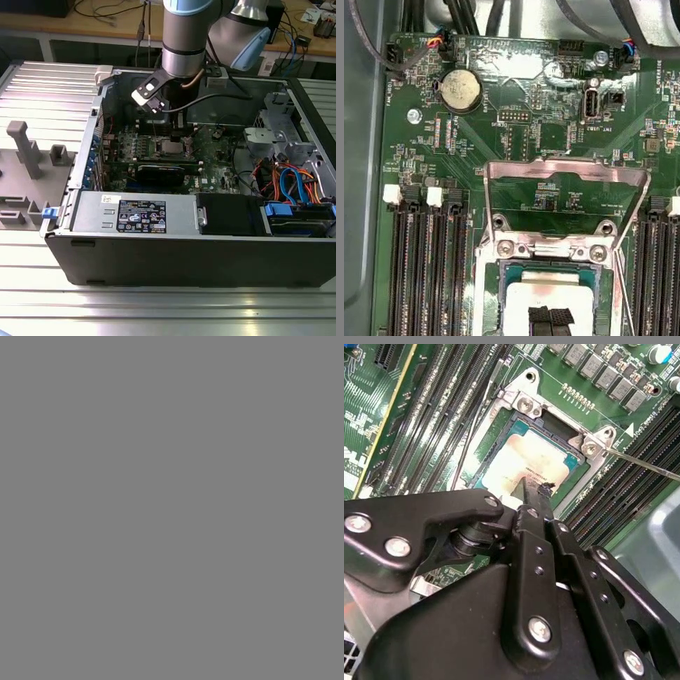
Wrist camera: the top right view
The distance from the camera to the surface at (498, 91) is 19 cm.
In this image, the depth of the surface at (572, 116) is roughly 19 cm.
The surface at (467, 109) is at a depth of 18 cm.
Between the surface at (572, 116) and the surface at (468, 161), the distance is 6 cm.
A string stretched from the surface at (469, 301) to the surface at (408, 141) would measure 9 cm.
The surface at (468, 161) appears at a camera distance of 19 cm.
